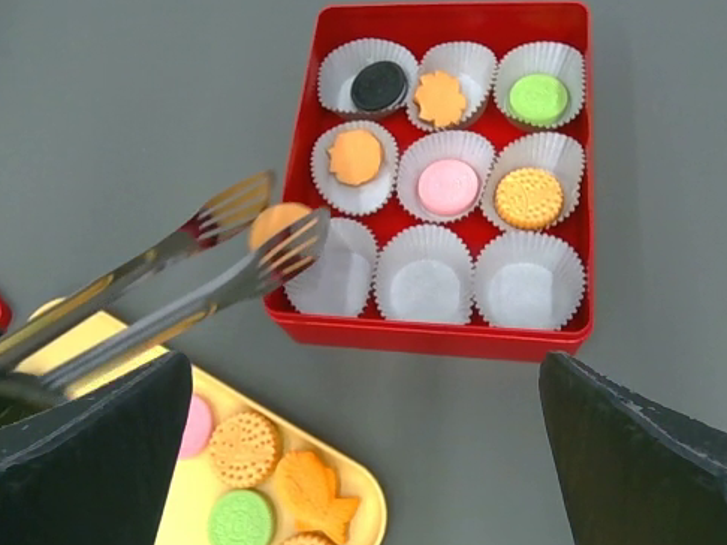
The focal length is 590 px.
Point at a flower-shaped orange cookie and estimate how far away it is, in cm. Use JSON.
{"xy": [440, 99], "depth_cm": 44.5}
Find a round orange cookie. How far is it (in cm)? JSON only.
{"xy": [530, 196], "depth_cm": 41.0}
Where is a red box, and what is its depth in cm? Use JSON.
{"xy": [506, 24], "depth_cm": 43.9}
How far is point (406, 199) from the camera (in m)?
0.417
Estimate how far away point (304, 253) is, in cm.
27.0
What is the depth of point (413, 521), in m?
0.360
